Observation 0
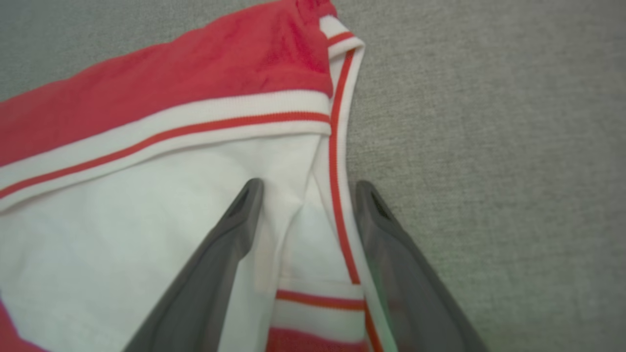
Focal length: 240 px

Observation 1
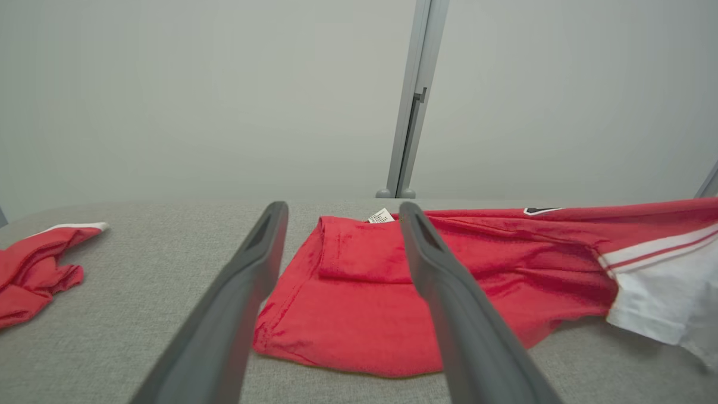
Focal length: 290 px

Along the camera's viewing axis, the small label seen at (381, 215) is 385 mm out.
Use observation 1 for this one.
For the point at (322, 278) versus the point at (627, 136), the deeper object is the point at (627, 136).
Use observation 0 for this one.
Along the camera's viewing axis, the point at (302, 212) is 99 mm out.
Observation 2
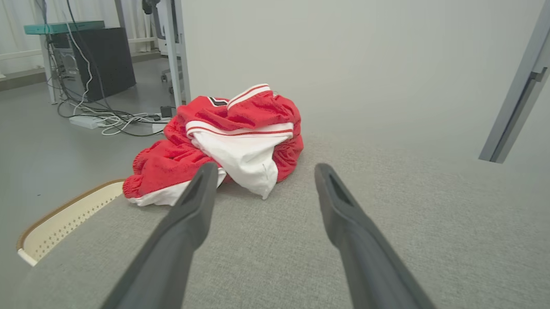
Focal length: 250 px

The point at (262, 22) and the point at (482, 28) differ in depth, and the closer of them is the point at (482, 28).
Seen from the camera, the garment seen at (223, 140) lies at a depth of 312 mm.
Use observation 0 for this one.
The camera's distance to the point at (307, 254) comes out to 97 mm.
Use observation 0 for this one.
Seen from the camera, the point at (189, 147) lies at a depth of 111 mm.
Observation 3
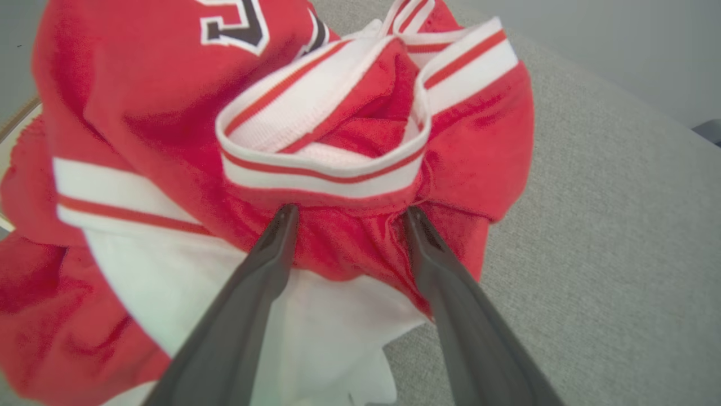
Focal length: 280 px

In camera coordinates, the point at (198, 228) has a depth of 95 mm.
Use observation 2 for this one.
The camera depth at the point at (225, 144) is 304 mm.
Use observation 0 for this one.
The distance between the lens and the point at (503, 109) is 94 mm.
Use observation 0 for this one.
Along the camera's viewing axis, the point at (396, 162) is 97 mm out.
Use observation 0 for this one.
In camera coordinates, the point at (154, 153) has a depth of 110 mm.
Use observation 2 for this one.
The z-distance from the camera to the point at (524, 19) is 541 mm.
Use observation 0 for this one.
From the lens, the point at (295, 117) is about 100 mm away.
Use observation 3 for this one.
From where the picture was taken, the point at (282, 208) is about 98 mm away.
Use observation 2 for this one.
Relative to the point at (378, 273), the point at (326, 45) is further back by 669 mm.
